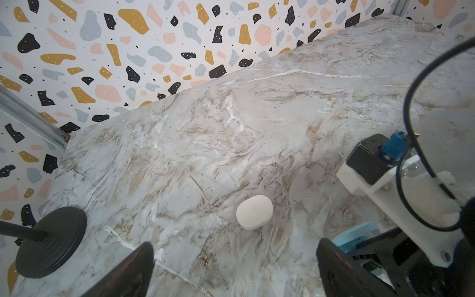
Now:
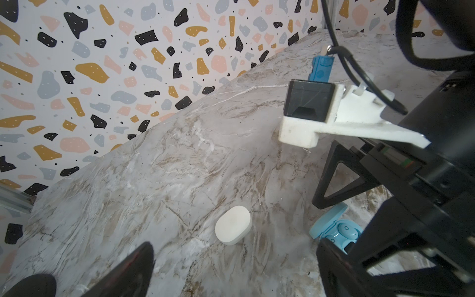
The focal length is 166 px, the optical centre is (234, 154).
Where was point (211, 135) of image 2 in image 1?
[242, 114]
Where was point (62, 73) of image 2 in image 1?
[105, 15]
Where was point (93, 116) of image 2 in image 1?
[128, 68]
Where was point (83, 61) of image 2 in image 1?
[126, 6]
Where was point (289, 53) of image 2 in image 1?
[343, 37]
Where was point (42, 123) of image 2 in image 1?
[81, 65]
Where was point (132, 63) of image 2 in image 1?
[174, 17]
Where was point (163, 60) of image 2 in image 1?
[207, 20]
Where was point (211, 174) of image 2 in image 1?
[237, 155]
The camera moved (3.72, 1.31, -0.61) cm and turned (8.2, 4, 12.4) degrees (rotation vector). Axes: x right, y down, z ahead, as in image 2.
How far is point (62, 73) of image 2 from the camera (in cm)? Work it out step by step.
Match in image 1: (105, 15)
Lens distortion: small, but non-square pixels can throw off triangulation
Estimated depth ≈ 39.4 cm
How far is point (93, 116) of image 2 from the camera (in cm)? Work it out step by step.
Match in image 1: (128, 68)
Lens distortion: small, but non-square pixels can throw off triangulation
Estimated depth ≈ 47.0 cm
